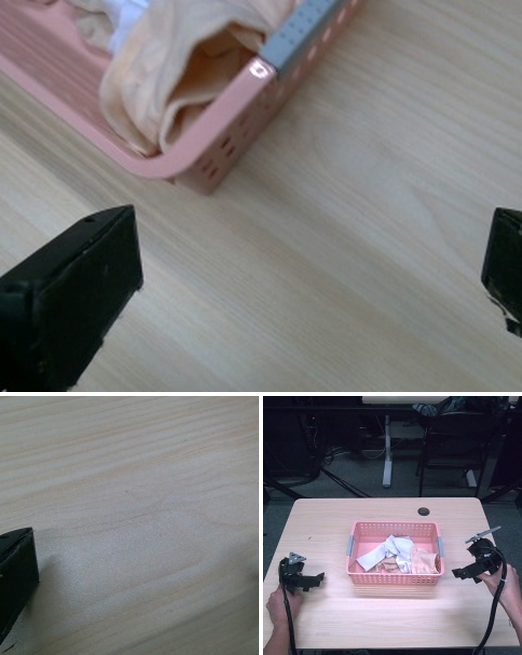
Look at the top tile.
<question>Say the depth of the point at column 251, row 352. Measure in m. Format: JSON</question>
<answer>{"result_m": 0.194}</answer>
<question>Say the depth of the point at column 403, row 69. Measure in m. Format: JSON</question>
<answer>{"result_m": 0.218}</answer>
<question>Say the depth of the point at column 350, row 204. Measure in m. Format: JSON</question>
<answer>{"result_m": 0.204}</answer>
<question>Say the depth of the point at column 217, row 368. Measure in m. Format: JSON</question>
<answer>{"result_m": 0.194}</answer>
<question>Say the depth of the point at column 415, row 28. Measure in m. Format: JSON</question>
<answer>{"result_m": 0.223}</answer>
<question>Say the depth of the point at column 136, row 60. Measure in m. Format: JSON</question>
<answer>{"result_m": 0.193}</answer>
